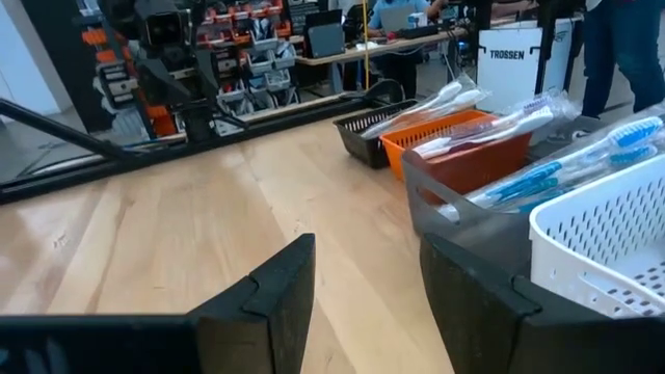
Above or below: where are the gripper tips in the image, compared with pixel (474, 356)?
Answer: Above
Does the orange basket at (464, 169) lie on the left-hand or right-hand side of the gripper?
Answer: Right
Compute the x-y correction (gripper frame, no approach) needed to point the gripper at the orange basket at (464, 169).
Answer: Right 13.1 cm / down 5.3 cm
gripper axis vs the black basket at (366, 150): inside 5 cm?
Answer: No
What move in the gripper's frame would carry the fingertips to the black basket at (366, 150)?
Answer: Right 3.4 cm / down 6.0 cm / forward 36.3 cm
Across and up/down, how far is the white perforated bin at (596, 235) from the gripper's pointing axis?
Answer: Right 18.1 cm / down 6.2 cm
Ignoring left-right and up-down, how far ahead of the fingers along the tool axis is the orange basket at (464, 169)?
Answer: 25.1 cm
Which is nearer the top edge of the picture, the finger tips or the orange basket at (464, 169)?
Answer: The orange basket at (464, 169)
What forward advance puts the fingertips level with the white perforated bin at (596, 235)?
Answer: 12.0 cm
